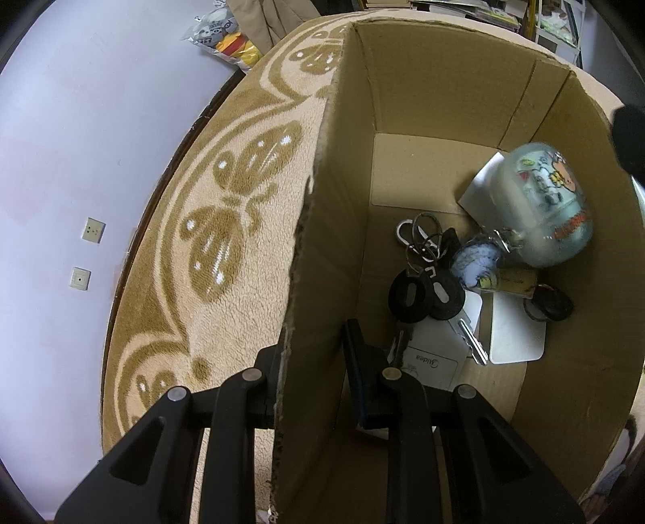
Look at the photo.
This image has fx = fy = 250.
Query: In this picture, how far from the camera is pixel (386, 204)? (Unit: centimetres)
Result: around 17.0 cm
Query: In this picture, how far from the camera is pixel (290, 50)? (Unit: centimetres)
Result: around 29.1 cm
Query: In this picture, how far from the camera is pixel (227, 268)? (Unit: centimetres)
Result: around 21.2 cm
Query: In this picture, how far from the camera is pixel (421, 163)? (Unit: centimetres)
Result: around 16.9 cm
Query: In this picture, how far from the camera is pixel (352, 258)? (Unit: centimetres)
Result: around 13.0 cm
